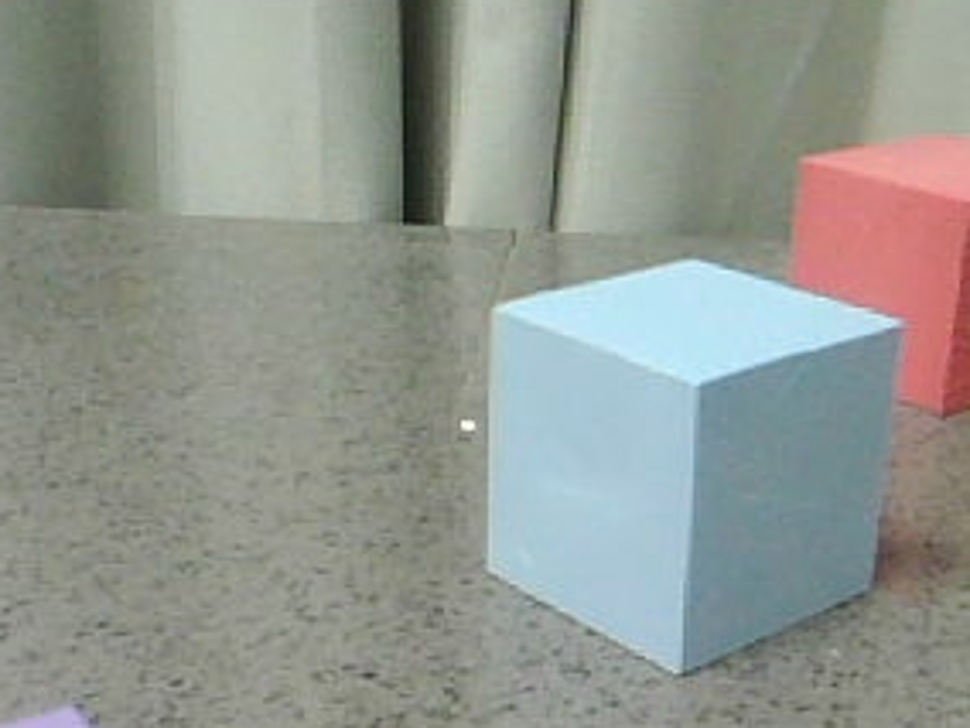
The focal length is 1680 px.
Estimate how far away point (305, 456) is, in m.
0.425
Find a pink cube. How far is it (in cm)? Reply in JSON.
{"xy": [964, 237], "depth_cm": 44.1}
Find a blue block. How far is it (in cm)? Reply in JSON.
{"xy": [691, 415], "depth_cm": 30.9}
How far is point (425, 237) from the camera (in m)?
0.616
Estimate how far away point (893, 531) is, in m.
0.393
